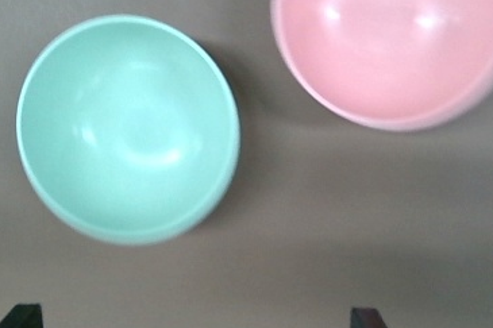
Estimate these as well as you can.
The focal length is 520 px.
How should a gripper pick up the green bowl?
Pinch it gently by the rim, with one finger inside and one outside.
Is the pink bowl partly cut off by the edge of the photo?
Yes, part of the pink bowl is outside the photo.
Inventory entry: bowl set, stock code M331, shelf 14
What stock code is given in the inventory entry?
M331
Robot, how far forward along the gripper's axis is the pink bowl near (397, 4) from your fingertips in centimetres?
18.1
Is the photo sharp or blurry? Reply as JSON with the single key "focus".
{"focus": "blurry"}
Euclidean distance, fingertips → the green bowl near (127, 128) in centimetres?
21.4
